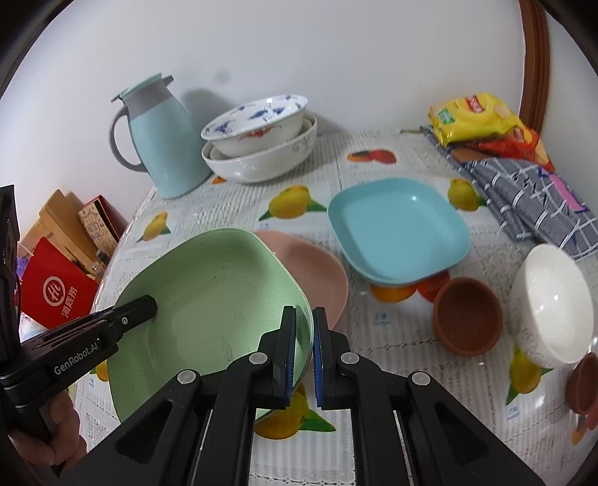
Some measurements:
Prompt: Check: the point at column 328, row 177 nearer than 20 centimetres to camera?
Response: No.

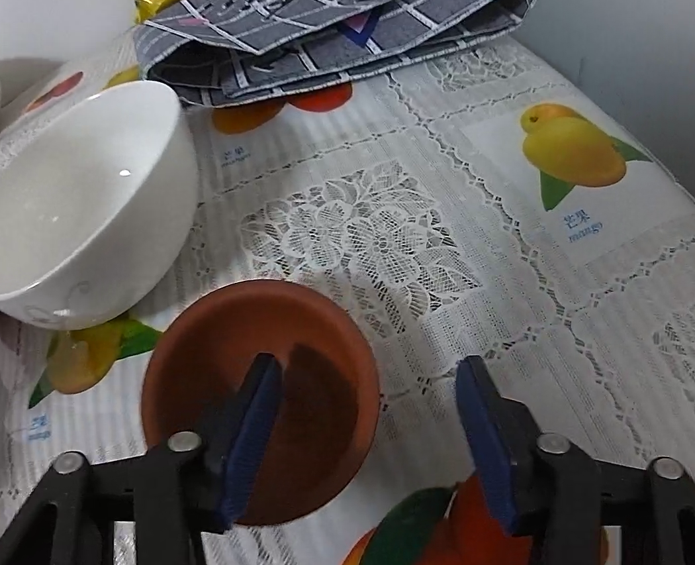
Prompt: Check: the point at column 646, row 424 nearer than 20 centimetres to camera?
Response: Yes.

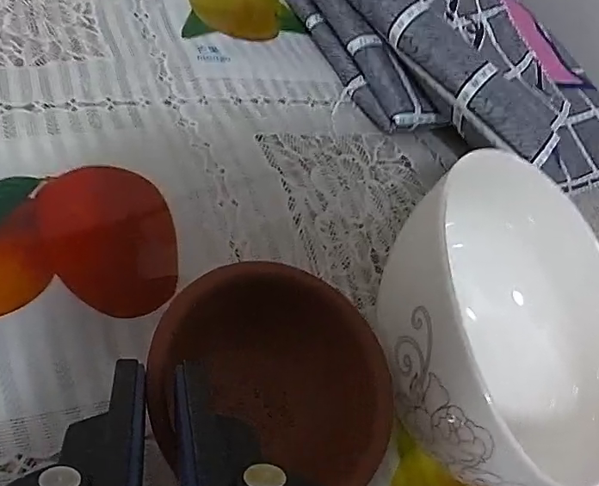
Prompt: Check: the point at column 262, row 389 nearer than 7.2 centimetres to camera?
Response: No.

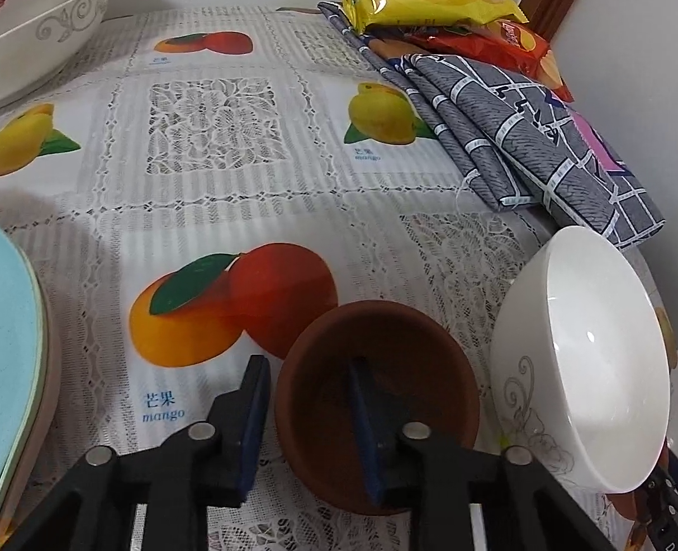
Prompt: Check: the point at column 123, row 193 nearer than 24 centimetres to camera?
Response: Yes.

